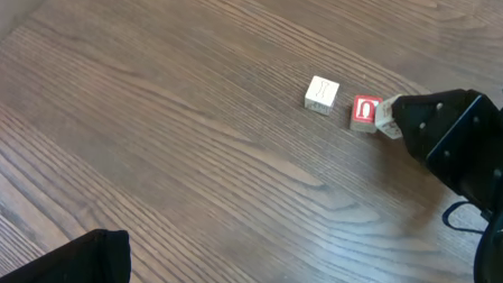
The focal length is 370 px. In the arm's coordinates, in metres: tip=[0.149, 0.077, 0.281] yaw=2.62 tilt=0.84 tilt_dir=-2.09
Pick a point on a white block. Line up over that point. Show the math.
White block: pixel (320, 94)
Going straight down, the gripper lands at: (295, 264)
Gap right in the image ~ 0.028 m
Gap up in the image ~ 0.172 m
Image right, in the arm's axes = (cos(yaw), sin(yaw)) = (cos(2.62), sin(2.62)) = (-0.867, 0.498)
Image up, in the arm's axes = (-sin(yaw), cos(yaw)) = (-0.498, -0.867)
Move = gap right * image right + gap up * image up = 0.028 * (-0.867, 0.498) + 0.172 * (-0.498, -0.867) = (-0.110, -0.135) m
New position = tip + move = (0.149, 0.077) + (-0.110, -0.135) = (0.039, -0.058) m
Distance to move = sqrt((-0.110)**2 + (-0.135)**2) = 0.174 m
Already lined up (within 0.02 m)? 0.174 >= 0.02, so no
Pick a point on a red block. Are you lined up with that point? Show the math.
Red block: pixel (364, 112)
Going straight down, the gripper lands at: (295, 264)
Gap right in the image ~ 0.073 m
Gap up in the image ~ 0.149 m
Image right, in the arm's axes = (cos(yaw), sin(yaw)) = (cos(2.62), sin(2.62)) = (-0.867, 0.498)
Image up, in the arm's axes = (-sin(yaw), cos(yaw)) = (-0.498, -0.867)
Move = gap right * image right + gap up * image up = 0.073 * (-0.867, 0.498) + 0.149 * (-0.498, -0.867) = (-0.137, -0.093) m
New position = tip + move = (0.149, 0.077) + (-0.137, -0.093) = (0.012, -0.016) m
Distance to move = sqrt((-0.137)**2 + (-0.093)**2) = 0.166 m
Lined up (within 0.02 m)? 0.166 >= 0.02, so no
